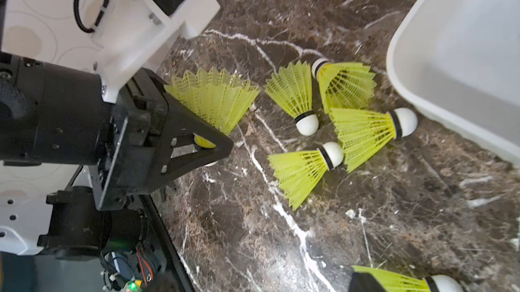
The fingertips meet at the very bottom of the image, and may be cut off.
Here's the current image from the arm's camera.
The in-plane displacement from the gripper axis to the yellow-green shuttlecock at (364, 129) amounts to 9.7 centimeters right and 3.3 centimeters down.
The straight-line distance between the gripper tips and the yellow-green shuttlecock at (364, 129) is 20.6 centimeters.
